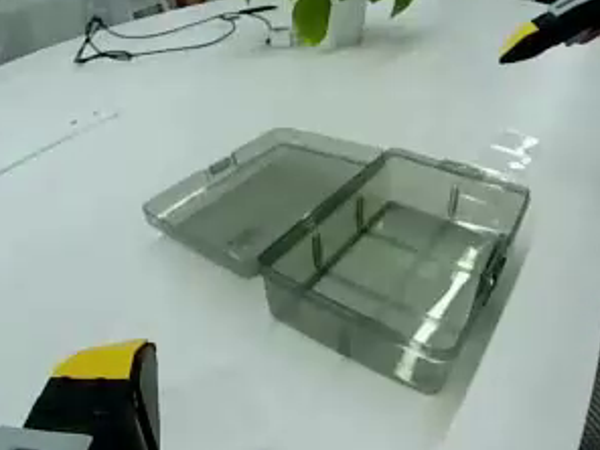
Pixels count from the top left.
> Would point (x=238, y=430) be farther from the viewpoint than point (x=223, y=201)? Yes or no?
no
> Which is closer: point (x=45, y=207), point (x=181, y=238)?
point (x=181, y=238)
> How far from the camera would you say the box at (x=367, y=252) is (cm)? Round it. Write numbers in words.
thirty centimetres
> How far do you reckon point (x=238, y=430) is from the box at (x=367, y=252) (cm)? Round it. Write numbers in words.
sixteen centimetres
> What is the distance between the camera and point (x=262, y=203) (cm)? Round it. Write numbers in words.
thirty-one centimetres
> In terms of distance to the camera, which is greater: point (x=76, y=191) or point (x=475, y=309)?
point (x=76, y=191)
